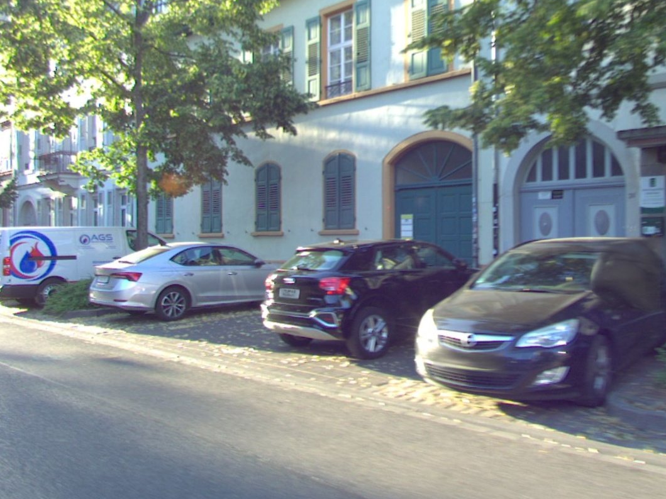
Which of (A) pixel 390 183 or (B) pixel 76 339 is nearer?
(B) pixel 76 339

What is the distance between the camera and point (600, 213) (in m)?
12.0

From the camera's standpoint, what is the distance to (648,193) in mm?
11021

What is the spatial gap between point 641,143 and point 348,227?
8527 mm

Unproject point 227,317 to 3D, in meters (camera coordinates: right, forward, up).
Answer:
(-2.11, 13.03, -1.33)

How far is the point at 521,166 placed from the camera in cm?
1306

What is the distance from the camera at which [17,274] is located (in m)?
14.9

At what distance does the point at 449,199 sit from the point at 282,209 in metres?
6.02

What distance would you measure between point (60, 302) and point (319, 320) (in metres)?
8.22

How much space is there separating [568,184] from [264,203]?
1000 centimetres

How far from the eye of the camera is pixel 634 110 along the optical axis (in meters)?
11.2

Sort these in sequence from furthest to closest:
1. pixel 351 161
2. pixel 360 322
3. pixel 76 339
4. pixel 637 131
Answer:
pixel 351 161
pixel 76 339
pixel 637 131
pixel 360 322

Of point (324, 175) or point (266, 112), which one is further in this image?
point (324, 175)

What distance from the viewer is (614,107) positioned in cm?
935

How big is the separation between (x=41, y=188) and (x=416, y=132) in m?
22.2

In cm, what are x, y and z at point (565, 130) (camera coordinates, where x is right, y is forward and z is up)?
(347, 902, 173)

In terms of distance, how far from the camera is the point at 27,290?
15.0 meters

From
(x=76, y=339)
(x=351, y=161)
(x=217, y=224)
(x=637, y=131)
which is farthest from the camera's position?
(x=217, y=224)

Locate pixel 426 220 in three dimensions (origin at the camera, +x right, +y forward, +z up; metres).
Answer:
(2.32, 15.33, 0.70)

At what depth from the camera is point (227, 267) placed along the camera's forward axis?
1311 centimetres

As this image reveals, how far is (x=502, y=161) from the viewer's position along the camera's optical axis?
13.3m

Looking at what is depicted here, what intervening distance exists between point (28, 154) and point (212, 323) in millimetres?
27400
